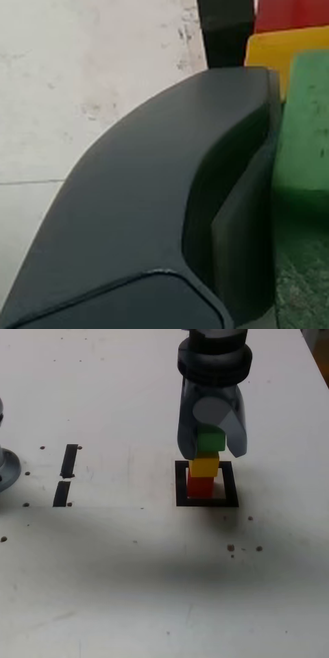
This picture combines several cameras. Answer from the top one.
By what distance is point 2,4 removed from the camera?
0.23 metres

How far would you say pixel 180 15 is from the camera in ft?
0.71

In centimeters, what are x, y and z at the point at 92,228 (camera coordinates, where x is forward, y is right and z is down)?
(8.5, -0.9, 0.8)

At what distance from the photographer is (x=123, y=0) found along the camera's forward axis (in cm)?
21.8

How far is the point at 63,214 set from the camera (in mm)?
89

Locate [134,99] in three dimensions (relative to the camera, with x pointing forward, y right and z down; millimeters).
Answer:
(237, -10, -23)

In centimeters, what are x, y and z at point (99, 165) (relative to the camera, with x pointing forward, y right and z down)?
(9.6, -0.9, 0.0)

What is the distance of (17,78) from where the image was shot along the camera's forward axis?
9.43 inches

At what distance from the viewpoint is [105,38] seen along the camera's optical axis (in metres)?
0.23

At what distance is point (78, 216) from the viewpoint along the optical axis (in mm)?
88

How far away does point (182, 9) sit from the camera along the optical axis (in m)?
0.22

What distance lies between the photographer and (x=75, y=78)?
23.6 centimetres

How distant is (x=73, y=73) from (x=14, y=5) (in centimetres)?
2.9
